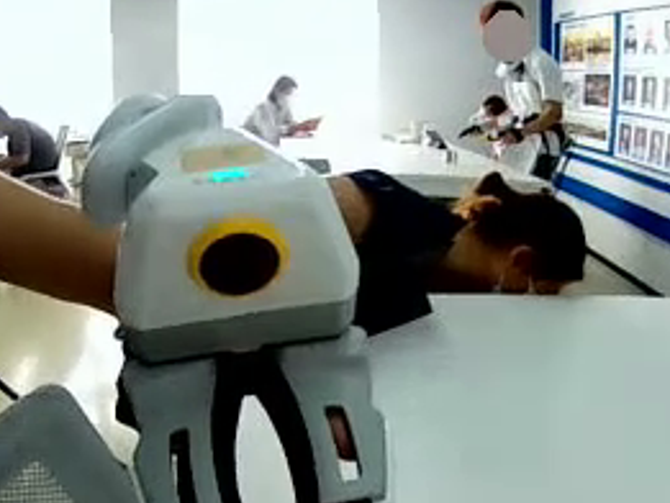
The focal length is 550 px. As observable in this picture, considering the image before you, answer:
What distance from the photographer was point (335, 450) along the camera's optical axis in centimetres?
15.9

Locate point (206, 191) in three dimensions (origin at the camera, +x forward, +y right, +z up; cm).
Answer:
(14.3, -3.4, 1.7)

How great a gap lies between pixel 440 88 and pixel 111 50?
2879 mm

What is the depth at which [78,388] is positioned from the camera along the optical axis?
1.987 metres

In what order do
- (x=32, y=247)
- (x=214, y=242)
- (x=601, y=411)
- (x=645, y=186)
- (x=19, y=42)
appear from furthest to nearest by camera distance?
(x=19, y=42), (x=645, y=186), (x=601, y=411), (x=32, y=247), (x=214, y=242)

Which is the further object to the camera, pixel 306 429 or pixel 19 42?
pixel 19 42

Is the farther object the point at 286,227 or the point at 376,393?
the point at 376,393

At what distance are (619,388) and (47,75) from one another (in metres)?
5.094

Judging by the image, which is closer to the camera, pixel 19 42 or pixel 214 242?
pixel 214 242

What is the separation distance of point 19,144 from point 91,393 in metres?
2.307

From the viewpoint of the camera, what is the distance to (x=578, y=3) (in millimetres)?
3776

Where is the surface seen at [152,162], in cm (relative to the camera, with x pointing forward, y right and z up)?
(15.8, -5.5, 2.8)

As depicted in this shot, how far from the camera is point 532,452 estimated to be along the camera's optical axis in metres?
0.470

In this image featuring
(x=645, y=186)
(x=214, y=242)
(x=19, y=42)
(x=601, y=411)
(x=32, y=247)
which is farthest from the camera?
(x=19, y=42)

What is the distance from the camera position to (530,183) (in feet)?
7.268

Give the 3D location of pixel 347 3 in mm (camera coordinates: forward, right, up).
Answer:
(4333, 131, 2146)

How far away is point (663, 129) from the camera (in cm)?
292.0

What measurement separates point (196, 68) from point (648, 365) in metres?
4.421

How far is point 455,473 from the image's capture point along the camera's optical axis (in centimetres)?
44.2

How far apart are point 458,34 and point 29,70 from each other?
12.638 ft

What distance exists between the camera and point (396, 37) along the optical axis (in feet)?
14.523

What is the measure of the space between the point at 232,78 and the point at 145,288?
15.093ft

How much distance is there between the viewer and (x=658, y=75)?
2906mm
